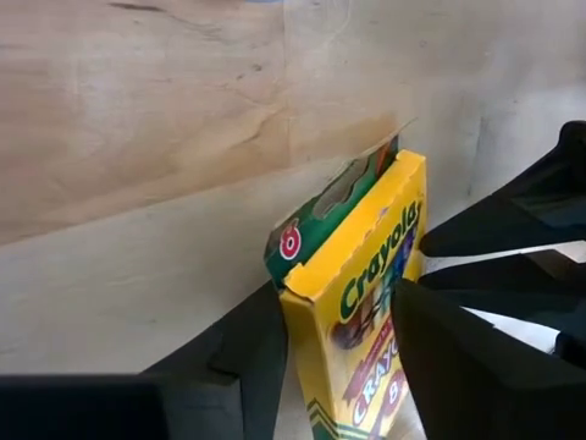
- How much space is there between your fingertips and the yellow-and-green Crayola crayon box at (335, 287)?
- 0.015 m
